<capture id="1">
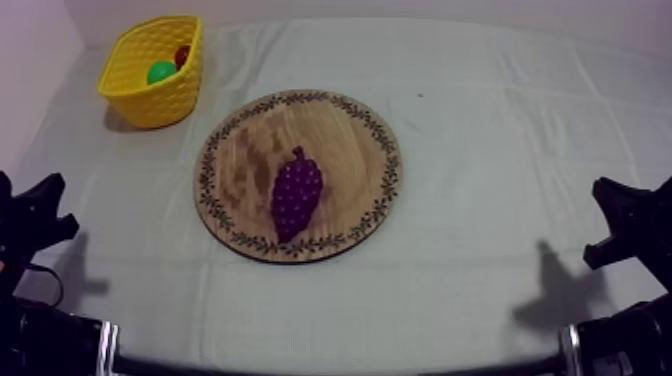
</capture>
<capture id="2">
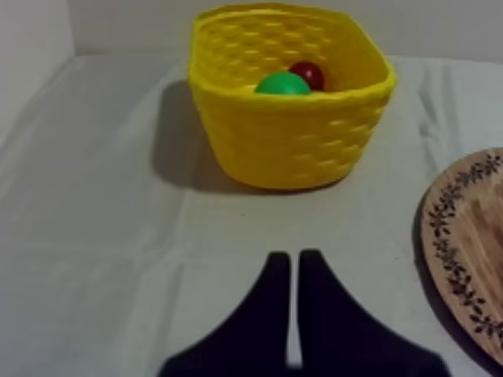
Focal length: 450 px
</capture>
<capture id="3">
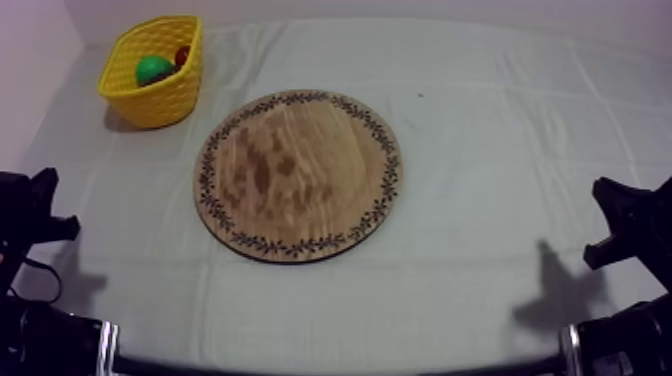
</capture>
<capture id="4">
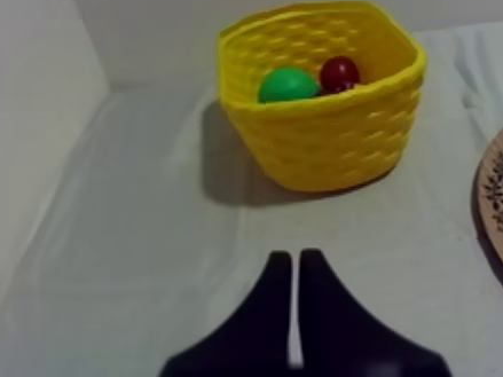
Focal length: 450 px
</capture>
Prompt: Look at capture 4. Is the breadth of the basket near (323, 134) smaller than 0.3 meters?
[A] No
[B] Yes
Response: [B]

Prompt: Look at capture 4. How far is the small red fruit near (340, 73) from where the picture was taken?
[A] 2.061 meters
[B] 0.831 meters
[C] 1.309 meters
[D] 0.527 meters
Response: [D]

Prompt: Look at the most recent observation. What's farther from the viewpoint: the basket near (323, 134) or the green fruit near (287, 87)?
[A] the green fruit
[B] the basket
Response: [A]

